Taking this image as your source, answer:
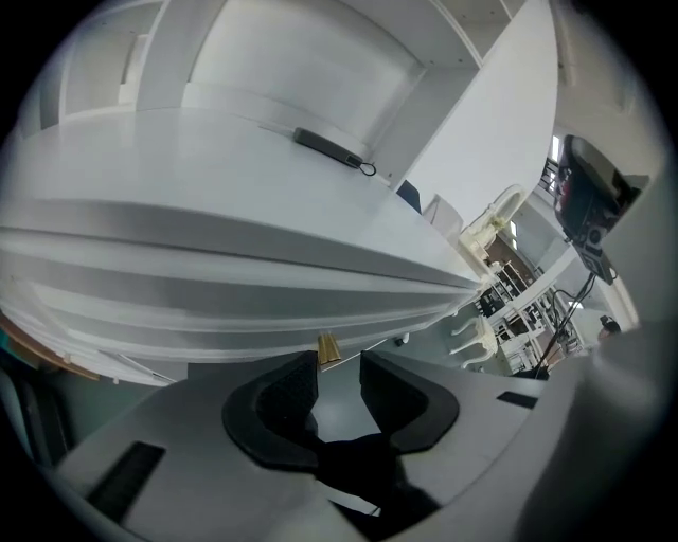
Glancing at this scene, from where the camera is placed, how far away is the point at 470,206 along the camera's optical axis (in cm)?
100.8

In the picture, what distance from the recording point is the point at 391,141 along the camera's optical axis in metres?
0.472

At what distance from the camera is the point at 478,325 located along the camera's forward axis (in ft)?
3.881

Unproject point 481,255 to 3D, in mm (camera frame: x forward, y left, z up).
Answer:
(1375, -1527, 158)

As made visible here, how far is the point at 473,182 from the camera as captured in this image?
2.653 ft

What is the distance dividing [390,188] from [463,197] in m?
0.870

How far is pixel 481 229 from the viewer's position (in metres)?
1.193

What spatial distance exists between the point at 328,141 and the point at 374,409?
1.334 ft

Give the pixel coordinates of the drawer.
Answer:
[245, 314]

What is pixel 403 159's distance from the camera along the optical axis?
1.417 ft

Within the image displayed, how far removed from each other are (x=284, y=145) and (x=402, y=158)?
429mm

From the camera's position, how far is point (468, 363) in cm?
125.2

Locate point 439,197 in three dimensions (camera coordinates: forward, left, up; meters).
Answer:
(0.833, -0.611, 0.447)

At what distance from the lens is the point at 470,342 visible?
114.1 centimetres

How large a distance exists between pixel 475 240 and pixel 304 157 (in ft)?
5.279
